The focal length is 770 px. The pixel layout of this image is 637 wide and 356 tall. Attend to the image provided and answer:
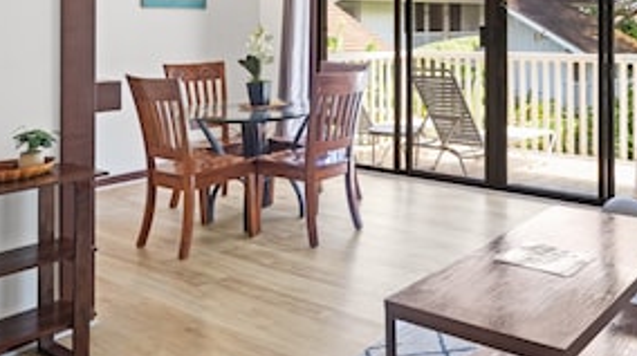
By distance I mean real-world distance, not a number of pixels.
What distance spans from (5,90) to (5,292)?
805 mm

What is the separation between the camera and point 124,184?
6.50m

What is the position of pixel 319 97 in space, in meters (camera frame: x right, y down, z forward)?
(0.02, -0.49, 4.63)

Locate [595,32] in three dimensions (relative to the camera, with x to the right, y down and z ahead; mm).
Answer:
(1986, -1041, 5253)

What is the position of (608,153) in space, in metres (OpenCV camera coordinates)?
(2.07, -0.17, 5.27)

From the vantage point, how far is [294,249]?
4606mm

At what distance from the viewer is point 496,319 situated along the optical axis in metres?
2.16

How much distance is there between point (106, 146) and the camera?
6.39 m

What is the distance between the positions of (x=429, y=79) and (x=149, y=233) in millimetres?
2645

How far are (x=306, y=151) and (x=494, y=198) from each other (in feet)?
5.83

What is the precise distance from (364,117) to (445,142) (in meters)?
1.09

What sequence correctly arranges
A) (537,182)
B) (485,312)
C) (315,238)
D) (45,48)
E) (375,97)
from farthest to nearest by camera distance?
(375,97)
(537,182)
(315,238)
(45,48)
(485,312)

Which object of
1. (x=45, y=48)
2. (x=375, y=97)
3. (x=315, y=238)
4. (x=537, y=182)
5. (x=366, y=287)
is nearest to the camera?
(x=45, y=48)

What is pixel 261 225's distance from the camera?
5145 mm

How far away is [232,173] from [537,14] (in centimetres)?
266

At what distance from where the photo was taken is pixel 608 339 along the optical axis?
9.32ft

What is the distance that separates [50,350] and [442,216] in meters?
2.80

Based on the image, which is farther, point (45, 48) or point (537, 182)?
point (537, 182)

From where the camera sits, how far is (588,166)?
19.1 feet

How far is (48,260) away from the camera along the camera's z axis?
3022 millimetres

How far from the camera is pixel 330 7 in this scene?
7060 millimetres

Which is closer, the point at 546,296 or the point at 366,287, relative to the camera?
the point at 546,296

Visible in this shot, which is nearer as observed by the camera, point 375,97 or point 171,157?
point 171,157
